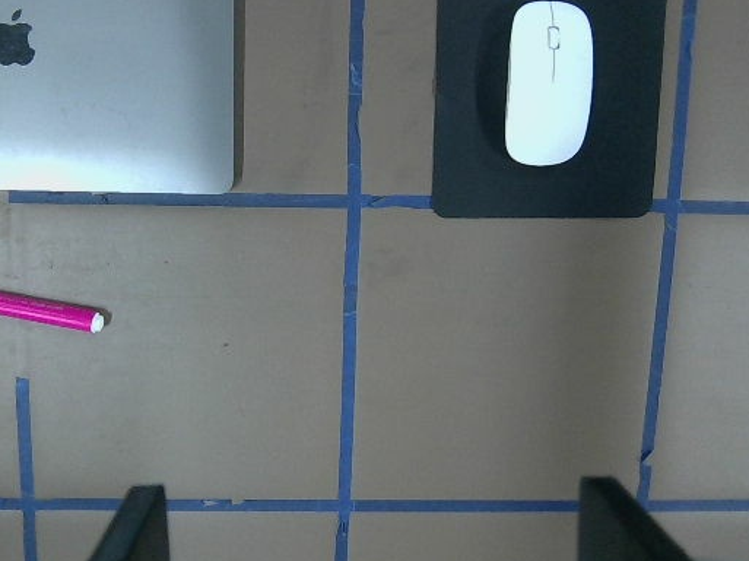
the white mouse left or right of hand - right
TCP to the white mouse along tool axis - 32.3cm
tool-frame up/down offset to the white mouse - up by 14.6cm
